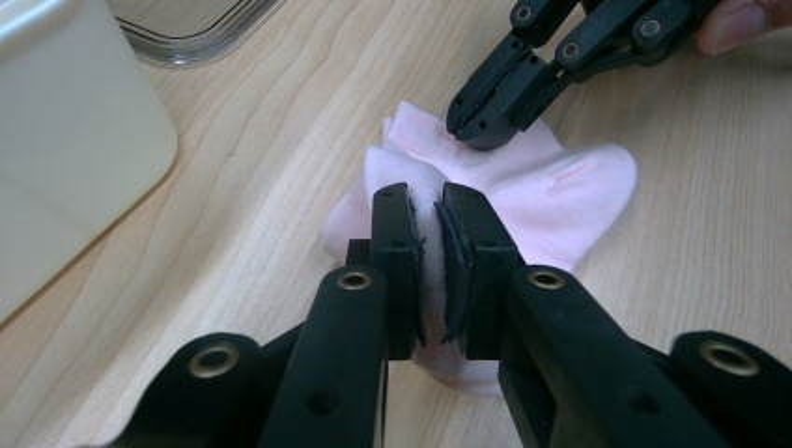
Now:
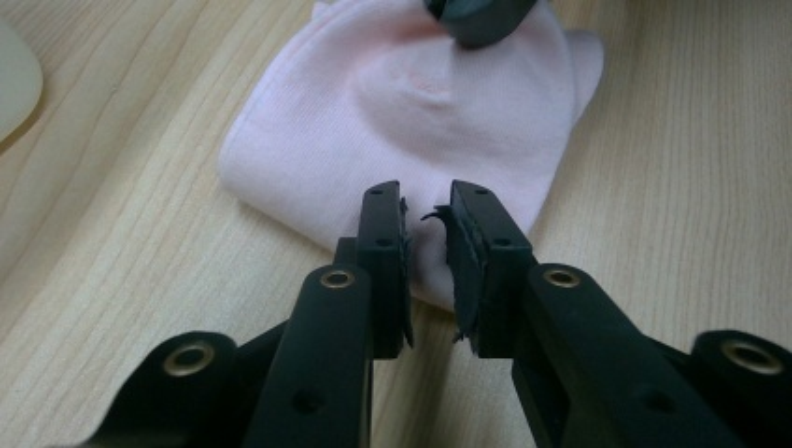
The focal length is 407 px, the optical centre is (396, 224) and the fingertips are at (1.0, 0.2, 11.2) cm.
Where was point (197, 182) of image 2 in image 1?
[295, 239]
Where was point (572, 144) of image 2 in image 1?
[604, 234]
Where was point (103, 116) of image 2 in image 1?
[221, 176]
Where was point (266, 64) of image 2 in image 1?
[352, 147]
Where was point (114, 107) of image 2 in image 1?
[229, 168]
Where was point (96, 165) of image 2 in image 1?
[215, 217]
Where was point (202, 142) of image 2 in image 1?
[298, 206]
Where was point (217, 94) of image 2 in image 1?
[311, 164]
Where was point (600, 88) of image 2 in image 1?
[633, 195]
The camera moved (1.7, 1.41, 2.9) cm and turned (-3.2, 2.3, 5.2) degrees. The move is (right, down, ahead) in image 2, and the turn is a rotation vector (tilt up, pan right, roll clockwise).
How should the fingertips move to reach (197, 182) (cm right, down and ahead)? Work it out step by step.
In image 1: (295, 239)
Lens distortion: small
Corrected for the turn = (295, 239) rotated by (3.2, -2.3, -5.2) degrees = (278, 226)
Parallax in x = 278 - 197 = 81 px
Pixels from centre = 278 - 396 = -118 px
Depth = (focal length × move right - pixels from centre × move ahead) / parallax = (407 × 1.7 - (-118) × 2.9) / 81 = (691.9 - (-342.2)) / 81 = 1034.1 / 81 = 12.8 cm
Right of the camera = (x - centre x) × depth / focal length = (197 - 396) × 12.8 / 407 = -6.3 cm
Down from the camera = (y - centre y) × depth / focal length = (182 - 224) × 12.8 / 407 = -1.3 cm
From the fingertips = (right, down, depth) - fingertips = (-6.3, -1.3, 12.8) - (1.0, 0.2, 11.2) = (-7.3, -1.5, 1.6) cm
Between the fingers? no
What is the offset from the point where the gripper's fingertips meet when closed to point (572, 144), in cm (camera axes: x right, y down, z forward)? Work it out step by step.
In image 1: (604, 234)
Lens distortion: small
Corrected for the turn = (604, 234) rotated by (3.2, -2.3, -5.2) degrees = (583, 193)
Parallax in y = 193 - 144 = 49 px
Pixels from centre = 193 - 224 = -31 px
Depth = (focal length × move down - pixels from centre × move ahead) / parallax = (407 × 1.41 - (-31) × 2.9) / 49 = (573.87 - (-89.9)) / 49 = 663.77 / 49 = 13.5 cm
Right of the camera = (x - centre x) × depth / focal length = (572 - 396) × 13.5 / 407 = 5.8 cm
Down from the camera = (y - centre y) × depth / focal length = (144 - 224) × 13.5 / 407 = -2.7 cm
From the fingertips = (right, down, depth) - fingertips = (5.8, -2.7, 13.5) - (1.0, 0.2, 11.2) = (4.8, -2.9, 2.3) cm
Between the fingers? no
